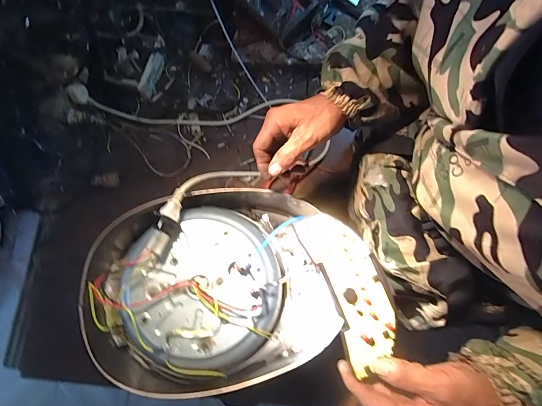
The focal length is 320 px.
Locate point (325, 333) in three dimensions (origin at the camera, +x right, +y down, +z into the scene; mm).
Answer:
(83, 201, 497)

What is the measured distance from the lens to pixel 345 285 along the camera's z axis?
1.096ft

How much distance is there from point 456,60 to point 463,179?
0.315ft

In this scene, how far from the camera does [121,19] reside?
24.81 inches

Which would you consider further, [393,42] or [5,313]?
[5,313]

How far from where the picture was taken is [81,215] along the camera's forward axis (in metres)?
0.594

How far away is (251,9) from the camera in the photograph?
62.8 cm

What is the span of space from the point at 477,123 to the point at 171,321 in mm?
379

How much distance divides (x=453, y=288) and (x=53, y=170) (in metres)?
0.722

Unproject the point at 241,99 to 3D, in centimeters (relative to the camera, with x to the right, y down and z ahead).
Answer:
(-6.1, -21.4, 66.9)

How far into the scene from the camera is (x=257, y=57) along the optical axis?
0.663 metres

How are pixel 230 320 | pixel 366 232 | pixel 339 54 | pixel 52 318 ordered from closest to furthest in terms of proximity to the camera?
1. pixel 339 54
2. pixel 230 320
3. pixel 366 232
4. pixel 52 318

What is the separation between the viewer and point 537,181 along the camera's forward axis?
203 mm

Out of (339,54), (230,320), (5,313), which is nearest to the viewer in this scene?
(339,54)

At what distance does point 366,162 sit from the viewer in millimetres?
441

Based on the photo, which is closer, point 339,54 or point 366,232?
point 339,54

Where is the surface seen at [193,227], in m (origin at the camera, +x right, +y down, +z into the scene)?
(-0.104, 0.033, 0.434)

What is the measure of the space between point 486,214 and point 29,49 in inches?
25.80

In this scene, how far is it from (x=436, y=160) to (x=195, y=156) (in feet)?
1.497

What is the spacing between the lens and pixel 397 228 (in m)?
0.404

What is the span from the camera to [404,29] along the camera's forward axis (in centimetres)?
36.9

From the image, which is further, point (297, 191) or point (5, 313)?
point (5, 313)

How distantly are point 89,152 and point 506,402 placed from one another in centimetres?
73.3
